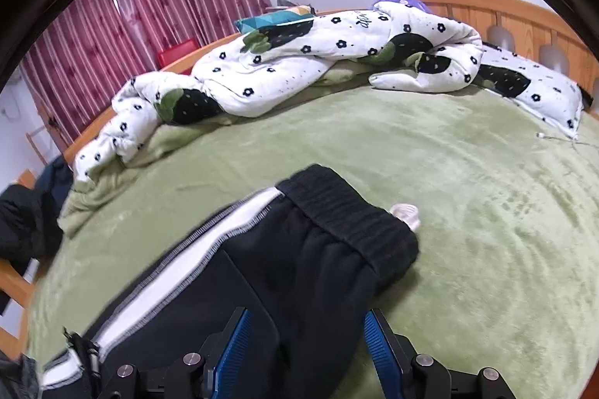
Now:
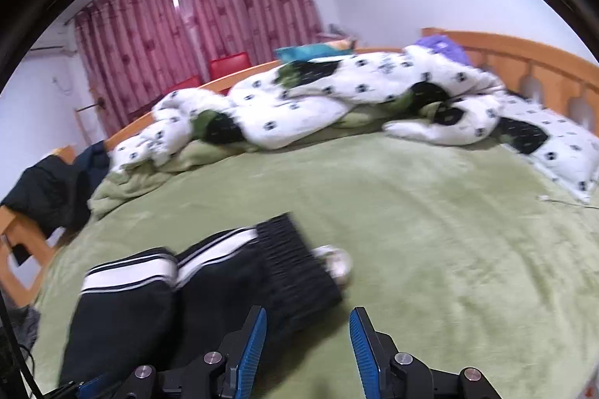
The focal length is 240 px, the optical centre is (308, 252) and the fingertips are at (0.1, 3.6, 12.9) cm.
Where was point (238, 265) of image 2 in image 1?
[271, 223]
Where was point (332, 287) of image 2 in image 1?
[408, 230]
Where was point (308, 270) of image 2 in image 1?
[371, 215]
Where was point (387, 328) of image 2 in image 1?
[468, 268]
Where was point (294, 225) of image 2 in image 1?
[331, 170]
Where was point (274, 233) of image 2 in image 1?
[307, 181]
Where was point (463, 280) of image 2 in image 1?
[510, 212]
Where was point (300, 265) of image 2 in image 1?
[357, 211]
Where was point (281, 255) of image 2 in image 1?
[327, 203]
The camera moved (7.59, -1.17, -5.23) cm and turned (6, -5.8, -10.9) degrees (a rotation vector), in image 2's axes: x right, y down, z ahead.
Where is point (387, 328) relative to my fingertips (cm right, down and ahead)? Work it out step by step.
In image 1: (468, 268)
Lens distortion: too large to triangulate
Depth by eye ≈ 21.1 cm
Right of the camera ≈ 7.5 cm
Down from the camera ≈ 7.2 cm
Offset = (right, down, depth) - fingertips = (7.5, 7.2, 21.1) - (0.1, 3.6, 12.9) = (7.4, 3.6, 8.2) cm
Is that point where the fingertips would close? no
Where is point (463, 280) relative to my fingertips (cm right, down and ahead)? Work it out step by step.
In image 1: (510, 212)
Lens distortion: too large to triangulate
Depth by eye ≈ 22.3 cm
Right of the camera ≈ 17.1 cm
Down from the camera ≈ 3.1 cm
Offset = (right, down, depth) - fingertips = (17.1, 3.1, 22.3) - (0.1, 3.6, 12.9) = (17.0, -0.5, 9.4) cm
Is that point where the fingertips would close? no
